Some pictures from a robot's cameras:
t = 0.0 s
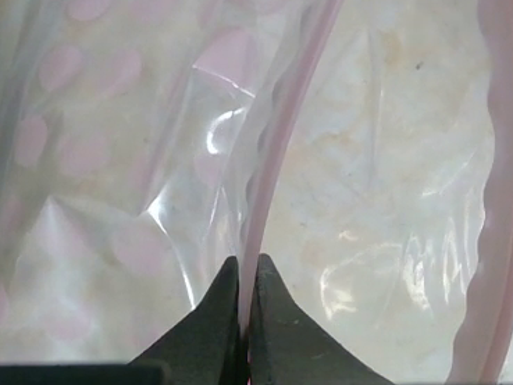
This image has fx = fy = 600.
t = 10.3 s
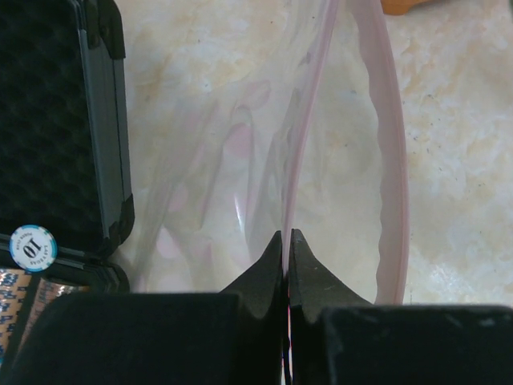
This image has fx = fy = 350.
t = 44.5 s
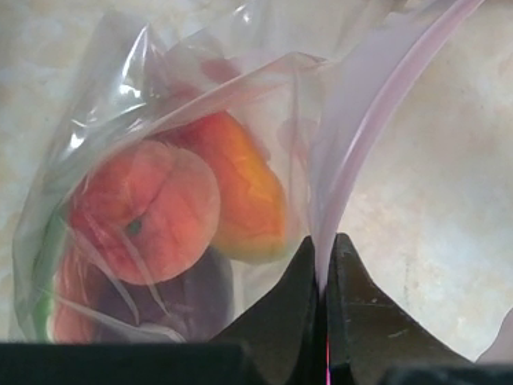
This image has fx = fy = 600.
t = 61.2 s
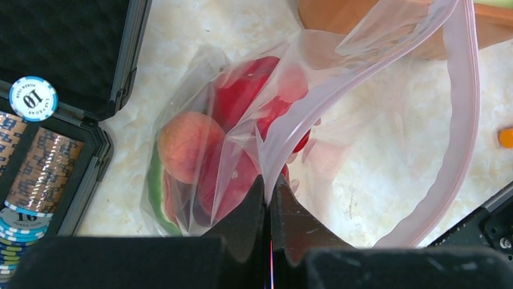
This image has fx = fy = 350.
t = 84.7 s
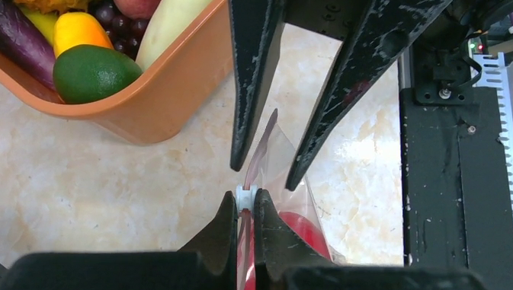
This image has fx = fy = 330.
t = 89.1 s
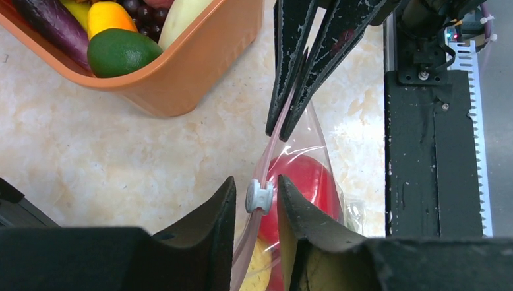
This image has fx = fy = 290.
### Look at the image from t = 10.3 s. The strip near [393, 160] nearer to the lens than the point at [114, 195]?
no

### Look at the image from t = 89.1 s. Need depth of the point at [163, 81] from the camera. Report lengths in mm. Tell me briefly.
Maybe 284 millimeters.

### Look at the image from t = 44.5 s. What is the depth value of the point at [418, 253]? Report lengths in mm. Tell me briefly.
About 399 millimeters from the camera.

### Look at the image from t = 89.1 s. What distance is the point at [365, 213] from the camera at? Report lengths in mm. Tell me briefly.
I'd estimate 380 millimeters.

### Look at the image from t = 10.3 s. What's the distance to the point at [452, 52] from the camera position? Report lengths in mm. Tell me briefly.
Depth: 364 millimeters.

